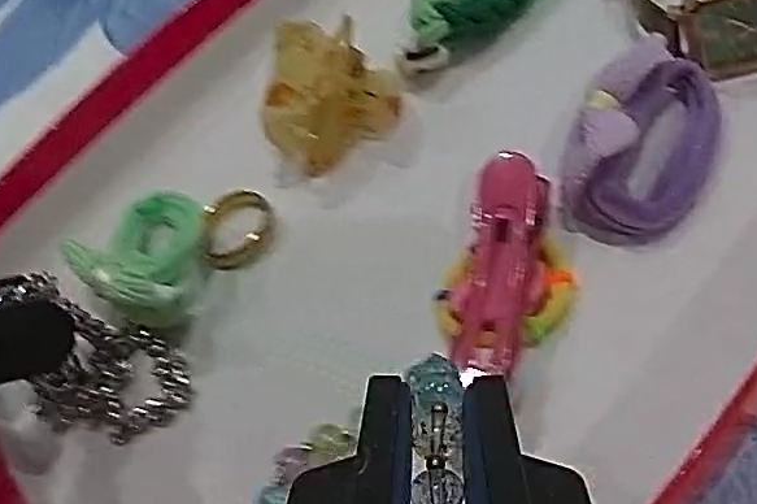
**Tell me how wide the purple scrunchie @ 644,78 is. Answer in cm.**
Around 3.3 centimeters, I'd say.

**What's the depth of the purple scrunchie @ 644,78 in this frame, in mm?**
It's 181 millimeters away.

